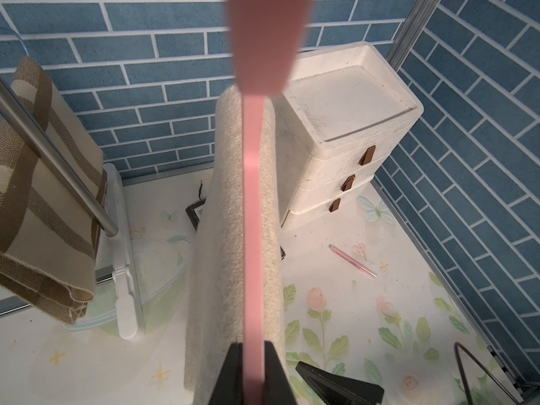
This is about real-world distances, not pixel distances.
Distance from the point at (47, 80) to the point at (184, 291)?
About 39.5 centimeters apart.
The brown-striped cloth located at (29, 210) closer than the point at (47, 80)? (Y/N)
Y
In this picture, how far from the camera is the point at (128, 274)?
Its depth is about 41.2 centimeters.
